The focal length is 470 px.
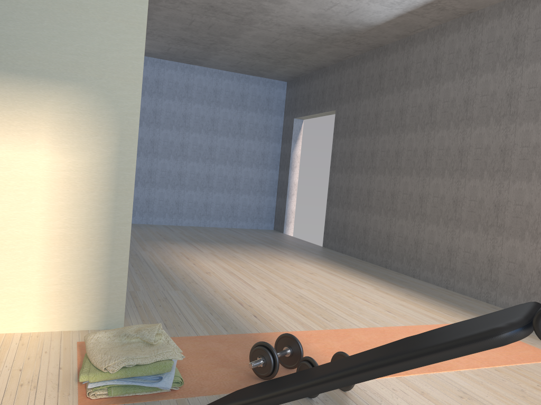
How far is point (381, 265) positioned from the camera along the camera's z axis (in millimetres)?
5722

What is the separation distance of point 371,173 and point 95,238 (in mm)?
4144

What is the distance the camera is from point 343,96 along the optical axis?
6800 mm

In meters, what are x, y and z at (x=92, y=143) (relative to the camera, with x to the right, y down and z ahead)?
(-0.98, -0.32, 2.58)

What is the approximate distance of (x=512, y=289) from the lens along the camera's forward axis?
4.02 meters

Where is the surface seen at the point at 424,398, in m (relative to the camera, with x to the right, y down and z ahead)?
(0.71, 0.90, 2.16)

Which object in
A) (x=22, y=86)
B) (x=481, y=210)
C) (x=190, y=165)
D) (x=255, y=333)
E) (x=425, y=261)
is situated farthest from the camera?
(x=190, y=165)

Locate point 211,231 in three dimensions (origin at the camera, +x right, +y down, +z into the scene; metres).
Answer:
(-0.97, 0.48, 7.74)

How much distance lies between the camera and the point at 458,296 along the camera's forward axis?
4.41 metres

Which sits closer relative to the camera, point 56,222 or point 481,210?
point 56,222

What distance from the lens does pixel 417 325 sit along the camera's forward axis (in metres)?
3.34

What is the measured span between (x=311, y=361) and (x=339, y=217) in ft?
15.5

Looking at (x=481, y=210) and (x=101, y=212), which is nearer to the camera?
(x=101, y=212)

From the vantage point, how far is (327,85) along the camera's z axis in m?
7.25

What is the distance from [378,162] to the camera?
5915mm

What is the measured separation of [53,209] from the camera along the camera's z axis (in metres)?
2.53

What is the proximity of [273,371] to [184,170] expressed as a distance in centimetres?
625

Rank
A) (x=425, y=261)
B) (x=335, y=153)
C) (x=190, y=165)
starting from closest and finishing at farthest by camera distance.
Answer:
(x=425, y=261)
(x=335, y=153)
(x=190, y=165)

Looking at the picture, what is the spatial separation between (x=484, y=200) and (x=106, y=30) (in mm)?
3516

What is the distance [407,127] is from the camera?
5.43 meters

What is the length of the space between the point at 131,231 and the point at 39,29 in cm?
471

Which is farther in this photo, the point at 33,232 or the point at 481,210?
the point at 481,210

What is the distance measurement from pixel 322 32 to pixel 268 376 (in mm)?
4559
